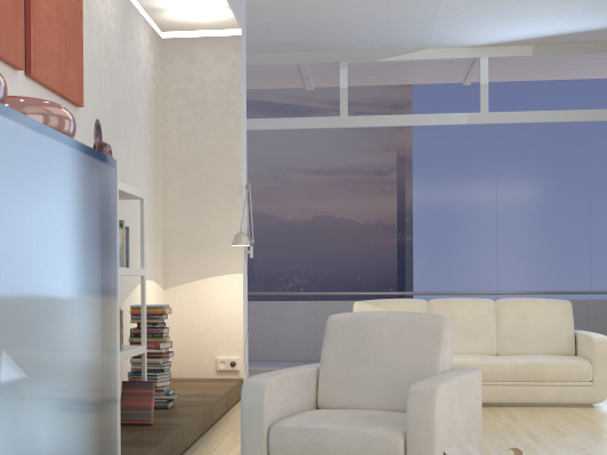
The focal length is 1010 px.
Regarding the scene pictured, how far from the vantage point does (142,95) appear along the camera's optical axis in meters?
8.16

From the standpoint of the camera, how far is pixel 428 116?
37.5ft

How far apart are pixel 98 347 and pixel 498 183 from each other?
7896 mm

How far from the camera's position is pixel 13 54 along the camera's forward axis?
198 inches

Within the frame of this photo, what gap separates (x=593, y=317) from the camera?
1123cm

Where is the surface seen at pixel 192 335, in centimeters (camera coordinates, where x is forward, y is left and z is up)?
(887, 98, -96)

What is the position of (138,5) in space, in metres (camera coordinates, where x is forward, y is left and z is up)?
(8.10, 1.32, 1.77)

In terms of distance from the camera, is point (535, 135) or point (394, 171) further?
point (394, 171)

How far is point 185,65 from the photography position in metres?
9.00

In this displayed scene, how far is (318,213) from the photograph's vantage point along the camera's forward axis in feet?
57.2

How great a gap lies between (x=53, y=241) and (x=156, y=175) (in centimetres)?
520

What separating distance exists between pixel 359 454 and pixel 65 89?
291 centimetres

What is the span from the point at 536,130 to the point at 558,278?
164 cm

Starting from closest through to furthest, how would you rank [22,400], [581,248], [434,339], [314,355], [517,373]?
[22,400], [434,339], [517,373], [581,248], [314,355]

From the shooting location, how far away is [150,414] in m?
5.89

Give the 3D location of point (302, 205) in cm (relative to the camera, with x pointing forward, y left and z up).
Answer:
(1725, 2, 36)

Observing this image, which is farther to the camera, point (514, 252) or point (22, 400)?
point (514, 252)

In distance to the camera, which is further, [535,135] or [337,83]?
[337,83]

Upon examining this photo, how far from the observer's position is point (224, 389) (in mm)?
7912

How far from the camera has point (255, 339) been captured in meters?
12.5

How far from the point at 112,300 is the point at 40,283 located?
3.24 feet

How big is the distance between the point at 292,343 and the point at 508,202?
3150mm

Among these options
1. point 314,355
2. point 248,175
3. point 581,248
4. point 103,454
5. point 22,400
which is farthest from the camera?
point 248,175
